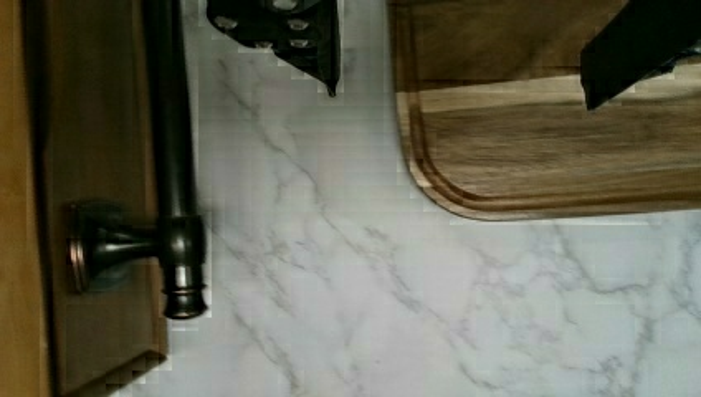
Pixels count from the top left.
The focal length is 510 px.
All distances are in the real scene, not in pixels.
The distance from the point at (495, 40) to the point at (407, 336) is two hundred eight millimetres.
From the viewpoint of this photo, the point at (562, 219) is three hundred forty-four millimetres away.
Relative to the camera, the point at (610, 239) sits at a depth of three hundred forty millimetres.
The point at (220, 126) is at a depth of three hundred sixty-eight millimetres.
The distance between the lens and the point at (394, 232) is three hundred fifty-five millimetres.
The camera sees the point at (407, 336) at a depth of three hundred fifty-four millimetres.
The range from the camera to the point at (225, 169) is three hundred sixty-seven millimetres.
